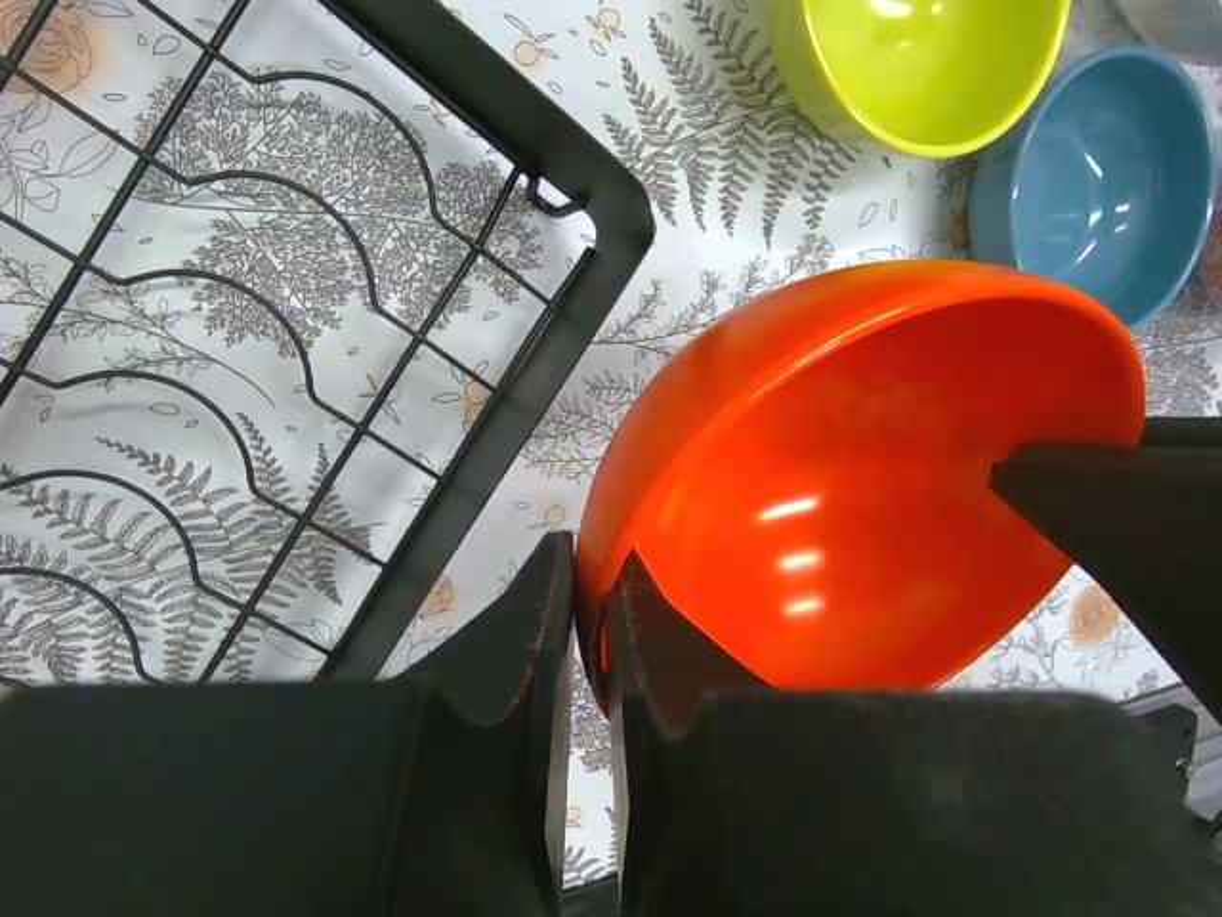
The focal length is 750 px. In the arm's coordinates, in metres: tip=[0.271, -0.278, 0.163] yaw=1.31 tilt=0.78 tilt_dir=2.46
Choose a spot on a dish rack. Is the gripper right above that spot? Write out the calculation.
Dish rack: at (155, 564)
Spot straight below the gripper: (471, 466)
Gap right in the picture ≈ -0.101 m
Gap up in the picture ≈ -0.035 m
Picture right, in the arm's axes = (cos(yaw), sin(yaw)) = (cos(1.31), sin(1.31)) = (0.258, 0.966)
Picture up, in the arm's axes = (-sin(yaw), cos(yaw)) = (-0.966, 0.258)
Move = gap right × picture right + gap up × picture up = -0.101 × (0.258, 0.966) + (-0.035) × (-0.966, 0.258) = (0.008, -0.107) m
Target = tip + move = (0.271, -0.278) + (0.008, -0.107) = (0.279, -0.385) m
Length of the move = √(0.008² + (-0.107)²) = 0.107 m
Lined up (within 0.02 m)? 0.107 ≥ 0.02, so no
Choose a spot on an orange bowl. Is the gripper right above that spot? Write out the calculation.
Orange bowl: at (795, 476)
Spot straight below the gripper: (471, 466)
Gap right in the picture ≈ 0.054 m
Gap up in the picture ≈ 0.010 m
Picture right, in the arm's axes = (cos(yaw), sin(yaw)) = (cos(1.31), sin(1.31)) = (0.258, 0.966)
Picture up, in the arm's axes = (-sin(yaw), cos(yaw)) = (-0.966, 0.258)
Move = gap right × picture right + gap up × picture up = 0.054 × (0.258, 0.966) + 0.010 × (-0.966, 0.258) = (0.004, 0.055) m
Target = tip + move = (0.271, -0.278) + (0.004, 0.055) = (0.275, -0.223) m
Length of the move = √(0.004² + 0.055²) = 0.055 m
Lined up (within 0.02 m)? 0.055 ≥ 0.02, so no
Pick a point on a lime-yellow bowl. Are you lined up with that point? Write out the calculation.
Lime-yellow bowl: at (927, 77)
Spot straight below the gripper: (471, 466)
Gap right in the picture ≈ 0.178 m
Gap up in the picture ≈ 0.140 m
Picture right, in the arm's axes = (cos(yaw), sin(yaw)) = (cos(1.31), sin(1.31)) = (0.258, 0.966)
Picture up, in the arm's axes = (-sin(yaw), cos(yaw)) = (-0.966, 0.258)
Move = gap right × picture right + gap up × picture up = 0.178 × (0.258, 0.966) + 0.140 × (-0.966, 0.258) = (-0.089, 0.208) m
Target = tip + move = (0.271, -0.278) + (-0.089, 0.208) = (0.182, -0.070) m
Length of the move = √((-0.089)² + 0.208²) = 0.226 m
Lined up (within 0.02 m)? 0.226 ≥ 0.02, so no
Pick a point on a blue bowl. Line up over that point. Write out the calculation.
Blue bowl: at (1093, 199)
Spot straight below the gripper: (471, 466)
Gap right in the picture ≈ 0.292 m
Gap up in the picture ≈ 0.104 m
Picture right, in the arm's axes = (cos(yaw), sin(yaw)) = (cos(1.31), sin(1.31)) = (0.258, 0.966)
Picture up, in the arm's axes = (-sin(yaw), cos(yaw)) = (-0.966, 0.258)
Move = gap right × picture right + gap up × picture up = 0.292 × (0.258, 0.966) + 0.104 × (-0.966, 0.258) = (-0.025, 0.309) m
Target = tip + move = (0.271, -0.278) + (-0.025, 0.309) = (0.246, 0.031) m
Length of the move = √((-0.025)² + 0.309²) = 0.310 m
Lined up before the move (within 0.02 m)? 0.310 ≥ 0.02, so no
